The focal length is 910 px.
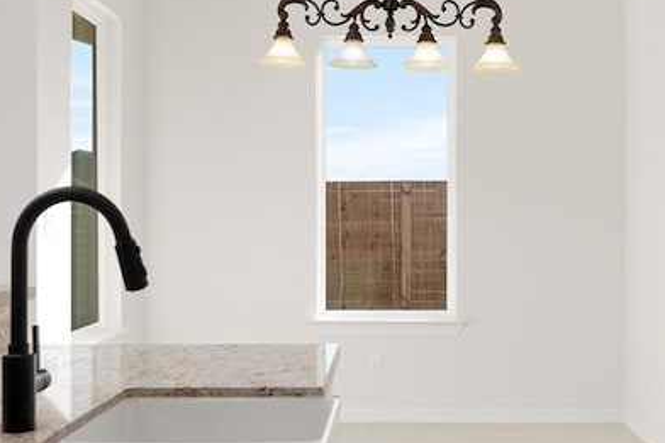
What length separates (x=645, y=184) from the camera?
16.6 feet

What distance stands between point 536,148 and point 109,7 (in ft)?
8.61

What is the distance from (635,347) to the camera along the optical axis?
528 centimetres

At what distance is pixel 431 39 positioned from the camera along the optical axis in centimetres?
338

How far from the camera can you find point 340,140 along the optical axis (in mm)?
5796

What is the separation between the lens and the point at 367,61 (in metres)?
3.40

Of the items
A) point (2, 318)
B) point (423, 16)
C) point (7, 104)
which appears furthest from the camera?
point (7, 104)

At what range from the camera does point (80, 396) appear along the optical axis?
5.80 feet

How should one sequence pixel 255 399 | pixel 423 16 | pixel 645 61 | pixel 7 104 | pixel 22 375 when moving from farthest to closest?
pixel 645 61, pixel 7 104, pixel 423 16, pixel 255 399, pixel 22 375

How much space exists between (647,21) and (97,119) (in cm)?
315

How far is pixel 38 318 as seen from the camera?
13.2 ft

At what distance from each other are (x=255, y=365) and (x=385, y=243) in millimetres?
3712

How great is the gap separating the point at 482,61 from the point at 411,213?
2.34 metres

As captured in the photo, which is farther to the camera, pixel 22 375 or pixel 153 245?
pixel 153 245

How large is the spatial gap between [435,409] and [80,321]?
7.19 ft

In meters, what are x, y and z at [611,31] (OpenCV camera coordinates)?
(1.72, -1.17, 5.50)

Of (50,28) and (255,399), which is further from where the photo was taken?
(50,28)

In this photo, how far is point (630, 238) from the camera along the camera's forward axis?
17.7 feet

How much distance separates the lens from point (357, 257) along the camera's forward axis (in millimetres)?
5812

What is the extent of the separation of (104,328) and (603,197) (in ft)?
10.0

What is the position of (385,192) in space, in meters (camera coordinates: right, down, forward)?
(0.34, -0.18, 5.80)

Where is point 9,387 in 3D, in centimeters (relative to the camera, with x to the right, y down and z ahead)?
(-50, 26, 145)

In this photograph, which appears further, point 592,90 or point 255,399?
point 592,90
